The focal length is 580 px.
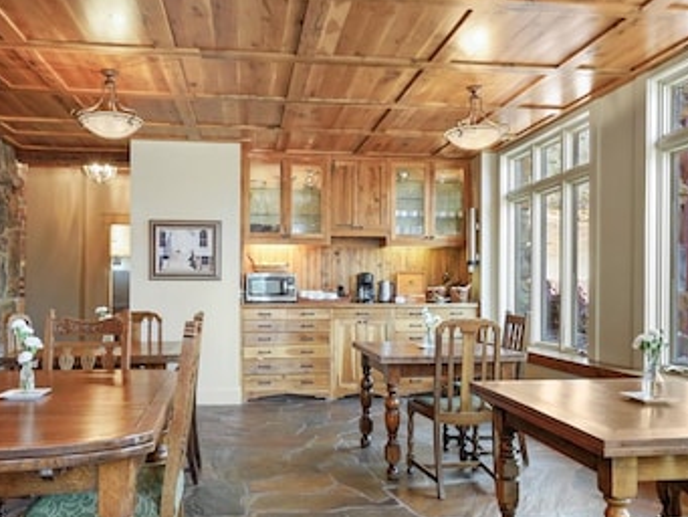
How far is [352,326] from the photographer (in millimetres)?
5877

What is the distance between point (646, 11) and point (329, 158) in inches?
140

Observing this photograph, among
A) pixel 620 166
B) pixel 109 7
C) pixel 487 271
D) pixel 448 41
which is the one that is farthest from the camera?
pixel 487 271

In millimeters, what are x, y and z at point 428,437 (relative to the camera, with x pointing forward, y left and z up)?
(4490, -647, -1389)

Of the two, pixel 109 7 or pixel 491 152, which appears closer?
pixel 109 7

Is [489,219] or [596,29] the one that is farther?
[489,219]

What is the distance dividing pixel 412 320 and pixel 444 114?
2.12m

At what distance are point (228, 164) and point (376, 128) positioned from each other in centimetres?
146

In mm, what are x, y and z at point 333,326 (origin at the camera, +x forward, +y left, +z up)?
(5833, 114, -688)

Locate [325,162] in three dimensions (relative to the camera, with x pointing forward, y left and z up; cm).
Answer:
(627, 21, 102)

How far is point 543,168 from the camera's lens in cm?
562

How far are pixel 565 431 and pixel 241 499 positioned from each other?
1.95 m

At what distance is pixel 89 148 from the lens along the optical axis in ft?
20.1

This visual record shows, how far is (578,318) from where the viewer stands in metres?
5.00

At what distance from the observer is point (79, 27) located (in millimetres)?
3204

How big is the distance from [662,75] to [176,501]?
3915 millimetres

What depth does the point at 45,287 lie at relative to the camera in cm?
781

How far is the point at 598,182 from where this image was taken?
178 inches

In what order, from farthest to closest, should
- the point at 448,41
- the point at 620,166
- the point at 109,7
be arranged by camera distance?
the point at 620,166 → the point at 448,41 → the point at 109,7

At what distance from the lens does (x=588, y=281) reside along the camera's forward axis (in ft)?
15.5

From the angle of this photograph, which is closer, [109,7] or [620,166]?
[109,7]

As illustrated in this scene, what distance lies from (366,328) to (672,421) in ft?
13.8

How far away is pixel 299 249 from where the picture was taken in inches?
257
